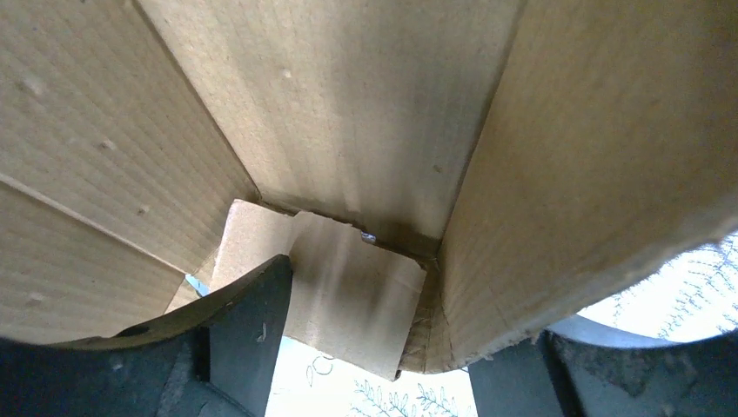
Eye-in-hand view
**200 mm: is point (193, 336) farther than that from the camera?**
No

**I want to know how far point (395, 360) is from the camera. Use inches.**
5.5 in

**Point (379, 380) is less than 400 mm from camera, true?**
Yes

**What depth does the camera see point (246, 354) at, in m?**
0.096 m

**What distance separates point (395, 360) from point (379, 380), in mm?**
31 mm

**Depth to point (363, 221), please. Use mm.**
144 mm

